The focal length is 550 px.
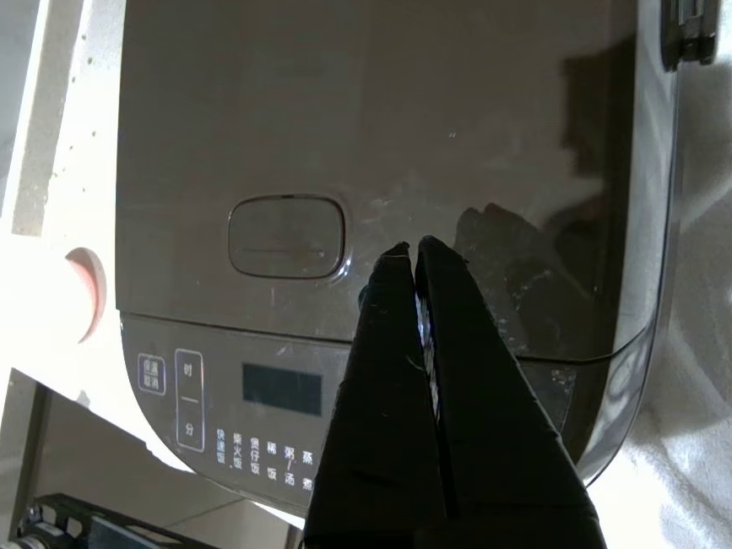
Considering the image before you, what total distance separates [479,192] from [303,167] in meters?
0.071

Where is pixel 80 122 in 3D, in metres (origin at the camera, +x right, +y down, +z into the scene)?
(-0.324, -0.173, 0.623)

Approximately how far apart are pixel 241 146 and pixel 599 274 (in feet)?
0.480

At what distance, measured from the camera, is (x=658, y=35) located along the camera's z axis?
0.164m

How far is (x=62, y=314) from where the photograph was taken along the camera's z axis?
0.611m

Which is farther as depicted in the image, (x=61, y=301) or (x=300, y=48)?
(x=61, y=301)

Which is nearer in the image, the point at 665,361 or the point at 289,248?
the point at 289,248

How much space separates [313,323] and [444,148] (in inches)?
3.07

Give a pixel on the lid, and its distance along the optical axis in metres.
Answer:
[383,128], 0.185 metres

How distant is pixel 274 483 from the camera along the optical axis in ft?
0.714

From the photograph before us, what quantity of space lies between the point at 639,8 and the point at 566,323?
88mm

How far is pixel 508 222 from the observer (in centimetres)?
16.2

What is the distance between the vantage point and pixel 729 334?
0.288m

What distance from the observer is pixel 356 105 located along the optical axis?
0.627 ft

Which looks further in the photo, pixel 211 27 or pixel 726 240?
pixel 726 240

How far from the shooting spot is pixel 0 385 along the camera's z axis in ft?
2.248

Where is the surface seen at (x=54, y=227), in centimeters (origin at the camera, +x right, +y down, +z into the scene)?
(-36.1, -5.4, 63.5)

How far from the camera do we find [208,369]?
23.8 centimetres
